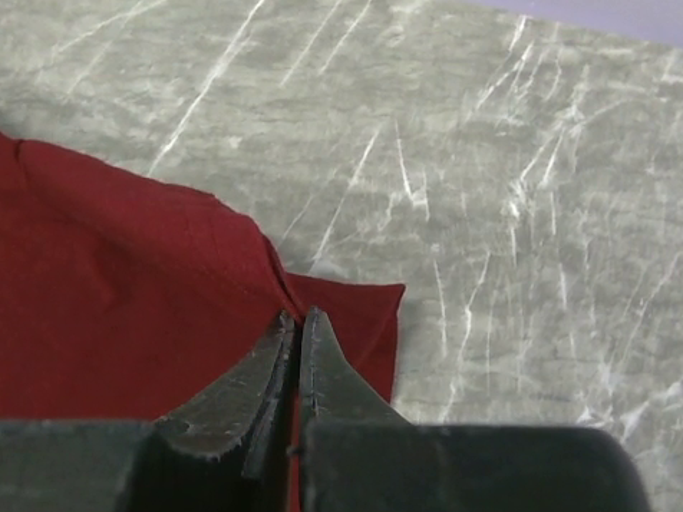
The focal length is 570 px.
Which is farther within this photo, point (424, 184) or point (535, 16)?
point (535, 16)

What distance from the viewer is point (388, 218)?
1.123 feet

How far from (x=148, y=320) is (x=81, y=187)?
0.089 metres

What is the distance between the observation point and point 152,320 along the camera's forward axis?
12.85 inches

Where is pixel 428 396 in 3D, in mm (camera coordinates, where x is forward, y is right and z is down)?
(321, 49, 80)

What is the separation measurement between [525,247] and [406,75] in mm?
132

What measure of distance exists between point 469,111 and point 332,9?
0.114 m

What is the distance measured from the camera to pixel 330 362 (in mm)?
105

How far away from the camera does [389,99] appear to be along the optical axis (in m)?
0.358

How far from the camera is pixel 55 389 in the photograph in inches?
12.35

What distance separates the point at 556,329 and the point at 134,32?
1.068 ft

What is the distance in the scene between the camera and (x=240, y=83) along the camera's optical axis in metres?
0.359

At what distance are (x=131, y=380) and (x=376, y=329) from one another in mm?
143

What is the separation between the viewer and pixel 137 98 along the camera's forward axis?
0.356m

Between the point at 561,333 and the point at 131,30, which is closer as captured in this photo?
the point at 561,333

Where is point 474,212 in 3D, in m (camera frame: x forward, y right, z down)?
(0.344, 0.080, -0.026)

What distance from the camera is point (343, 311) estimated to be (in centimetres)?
32.5

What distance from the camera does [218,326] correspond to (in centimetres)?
32.7

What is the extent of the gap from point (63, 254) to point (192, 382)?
0.110 m

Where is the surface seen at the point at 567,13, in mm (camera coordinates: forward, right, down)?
(369, 146, -157)
